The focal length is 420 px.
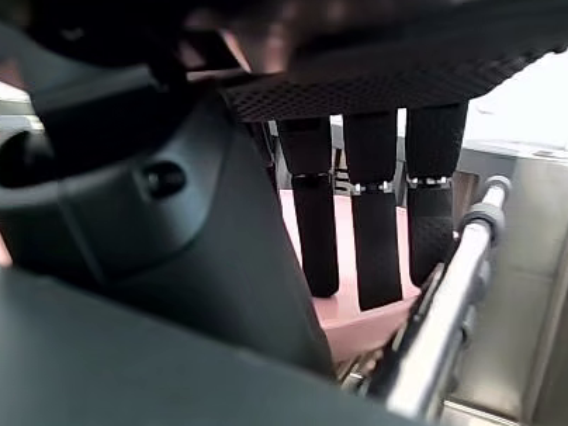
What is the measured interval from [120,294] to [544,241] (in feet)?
1.011

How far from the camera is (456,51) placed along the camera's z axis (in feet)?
0.197

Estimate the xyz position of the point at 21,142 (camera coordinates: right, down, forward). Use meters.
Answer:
(-0.033, -0.009, 0.060)

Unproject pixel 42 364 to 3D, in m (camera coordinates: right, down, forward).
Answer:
(-0.023, 0.015, 0.044)

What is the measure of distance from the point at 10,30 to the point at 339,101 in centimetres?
4.9

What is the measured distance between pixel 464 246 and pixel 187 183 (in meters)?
0.082

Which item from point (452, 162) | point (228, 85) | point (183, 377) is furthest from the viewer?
point (452, 162)

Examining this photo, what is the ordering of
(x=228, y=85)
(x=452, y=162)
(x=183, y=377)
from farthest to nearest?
(x=452, y=162) > (x=228, y=85) > (x=183, y=377)

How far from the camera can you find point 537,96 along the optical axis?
0.380 m

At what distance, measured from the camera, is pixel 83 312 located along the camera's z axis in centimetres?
5.0

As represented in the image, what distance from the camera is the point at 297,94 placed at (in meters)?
0.074

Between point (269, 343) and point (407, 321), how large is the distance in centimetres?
2.9

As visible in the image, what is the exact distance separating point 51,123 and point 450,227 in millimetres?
120

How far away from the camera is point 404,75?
6.8cm

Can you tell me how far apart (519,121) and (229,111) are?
1.328 ft

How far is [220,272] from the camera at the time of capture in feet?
0.186

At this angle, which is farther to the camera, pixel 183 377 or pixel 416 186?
pixel 416 186

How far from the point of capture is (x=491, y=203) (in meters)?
0.140

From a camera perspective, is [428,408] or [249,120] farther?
[249,120]

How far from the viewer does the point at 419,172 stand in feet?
0.446

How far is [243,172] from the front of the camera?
0.210 feet

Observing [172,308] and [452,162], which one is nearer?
[172,308]

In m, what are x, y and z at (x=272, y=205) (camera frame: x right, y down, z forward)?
(-0.002, -0.001, 0.069)
